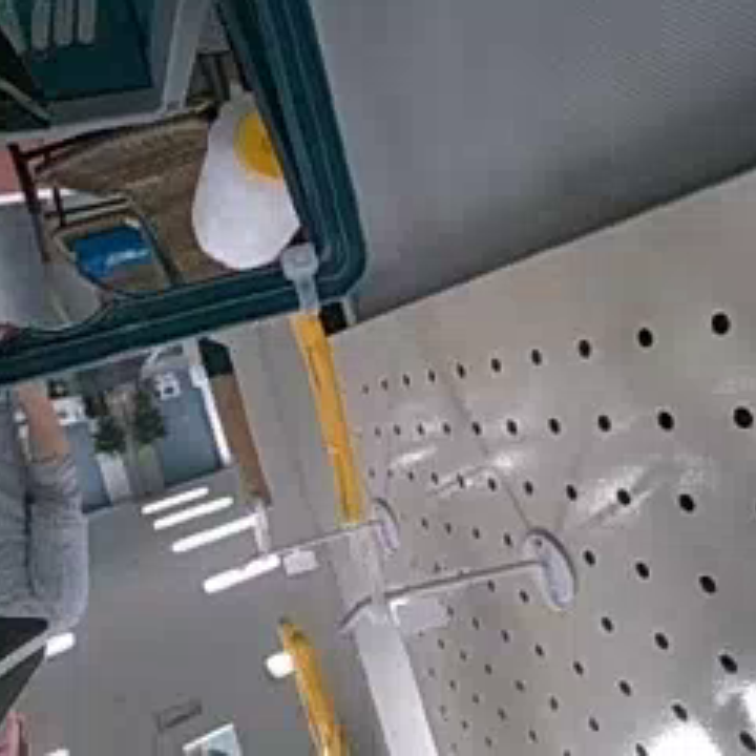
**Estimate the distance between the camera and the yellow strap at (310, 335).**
0.267 meters

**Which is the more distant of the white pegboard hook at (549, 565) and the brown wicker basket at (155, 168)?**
the brown wicker basket

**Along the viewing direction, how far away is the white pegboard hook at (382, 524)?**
0.468 meters

